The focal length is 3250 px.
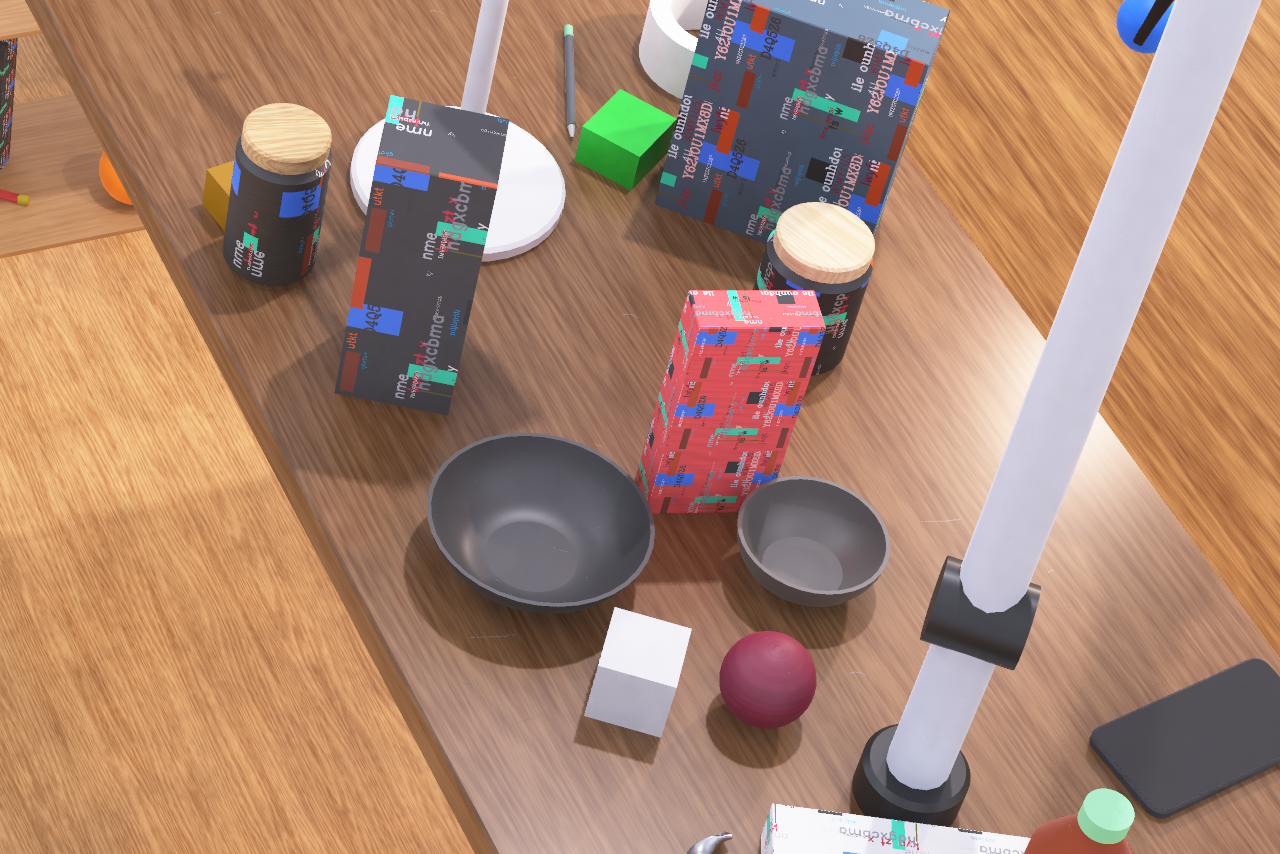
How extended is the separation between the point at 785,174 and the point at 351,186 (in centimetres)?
31.5

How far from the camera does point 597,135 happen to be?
94.42 inches

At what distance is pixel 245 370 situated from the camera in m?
2.211

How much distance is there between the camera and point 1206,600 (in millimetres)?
2236

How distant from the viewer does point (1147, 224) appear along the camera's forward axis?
1.744 metres

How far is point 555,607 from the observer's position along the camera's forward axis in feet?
6.770

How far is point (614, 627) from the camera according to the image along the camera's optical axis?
2.049m

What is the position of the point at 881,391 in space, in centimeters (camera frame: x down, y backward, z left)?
(-2.5, -231.7, -17.2)

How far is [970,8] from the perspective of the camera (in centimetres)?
290.0

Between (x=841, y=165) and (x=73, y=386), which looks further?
(x=73, y=386)

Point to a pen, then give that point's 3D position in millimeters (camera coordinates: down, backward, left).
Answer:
[570,80], at (-264, -2476, 53)

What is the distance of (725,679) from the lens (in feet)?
6.742

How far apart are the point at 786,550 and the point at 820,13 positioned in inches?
15.01

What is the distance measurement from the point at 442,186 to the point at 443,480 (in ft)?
0.645

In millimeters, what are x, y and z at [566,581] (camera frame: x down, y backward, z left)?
(101, -2130, 48)

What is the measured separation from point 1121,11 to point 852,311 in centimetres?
28.4

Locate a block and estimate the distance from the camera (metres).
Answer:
(625, 139), 2.400 metres

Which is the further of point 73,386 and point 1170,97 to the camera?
point 73,386

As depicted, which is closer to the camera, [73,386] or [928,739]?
[928,739]
